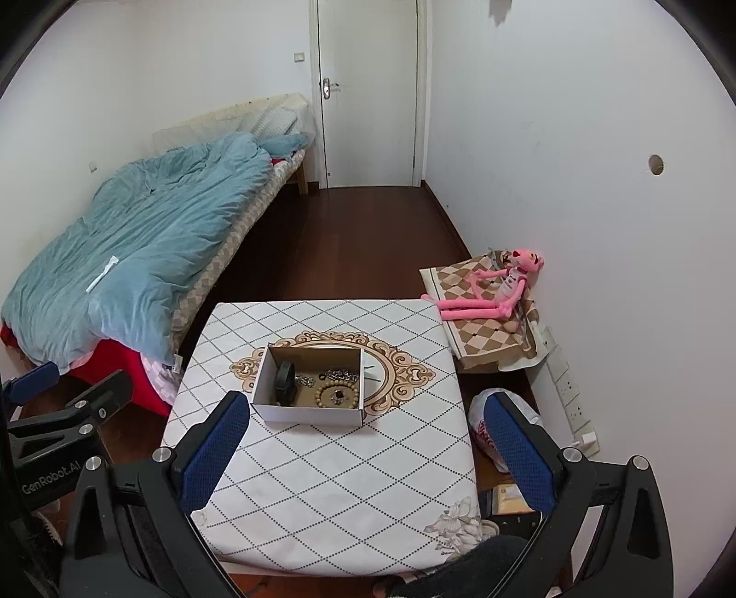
nearer the camera? the point at (494, 465) or the point at (224, 139)
[a] the point at (224, 139)
[b] the point at (494, 465)
b
Depth reading at the point at (336, 163)?
[a] 228 cm
[b] 36 cm
[c] 123 cm
[d] 66 cm
a
What is the true 3D distance from the point at (494, 465) to the point at (224, 139)?
[a] 50 cm
[b] 141 cm
[c] 238 cm
[d] 84 cm
c
